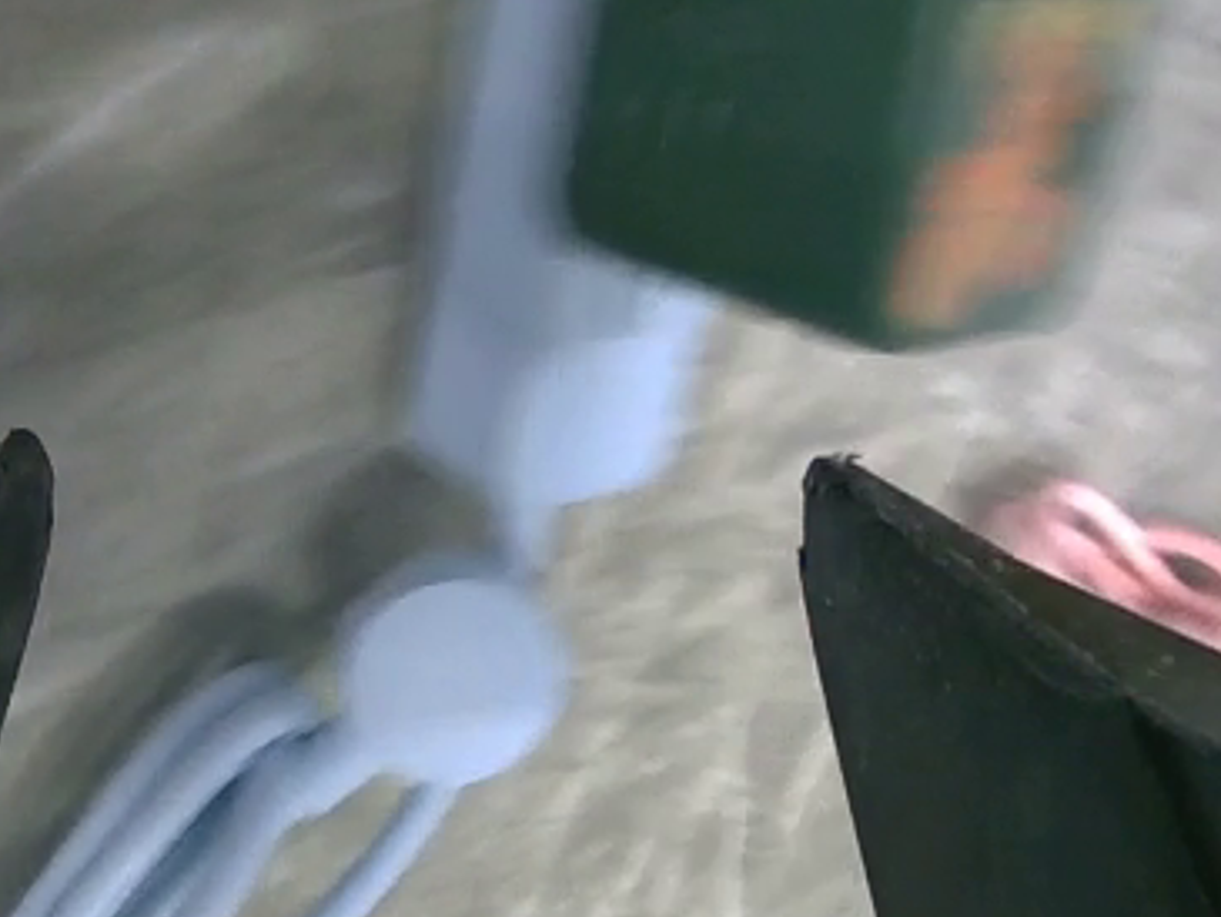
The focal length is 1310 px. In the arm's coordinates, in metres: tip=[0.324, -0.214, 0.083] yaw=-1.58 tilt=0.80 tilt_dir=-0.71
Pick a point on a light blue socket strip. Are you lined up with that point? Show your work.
Light blue socket strip: at (556, 349)
Going straight down, the gripper lands at: (191, 324)
Offset right in the picture ≈ 0.047 m
Offset up in the picture ≈ -0.004 m
Picture right, in the arm's axes = (cos(yaw), sin(yaw)) = (cos(-1.58), sin(-1.58)) = (-0.009, -1.000)
Picture up, in the arm's axes = (-sin(yaw), cos(yaw)) = (1.000, -0.009)
Move = offset right × picture right + offset up × picture up = 0.047 × (-0.009, -1.000) + (-0.004) × (1.000, -0.009) = (-0.004, -0.047) m
Target = tip + move = (0.324, -0.214) + (-0.004, -0.047) = (0.320, -0.261) m
Length of the move = √((-0.004)² + (-0.047)²) = 0.047 m
Lined up (within 0.02 m)? 0.047 ≥ 0.02, so no
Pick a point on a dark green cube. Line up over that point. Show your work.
Dark green cube: at (861, 81)
Going straight down, the gripper lands at: (191, 324)
Offset right in the picture ≈ 0.048 m
Offset up in the picture ≈ 0.043 m
Picture right, in the arm's axes = (cos(yaw), sin(yaw)) = (cos(-1.58), sin(-1.58)) = (-0.009, -1.000)
Picture up, in the arm's axes = (-sin(yaw), cos(yaw)) = (1.000, -0.009)
Move = offset right × picture right + offset up × picture up = 0.048 × (-0.009, -1.000) + 0.043 × (1.000, -0.009) = (0.043, -0.048) m
Target = tip + move = (0.324, -0.214) + (0.043, -0.048) = (0.367, -0.262) m
Length of the move = √(0.043² + (-0.048)²) = 0.064 m
Already lined up (within 0.02 m)? 0.064 ≥ 0.02, so no
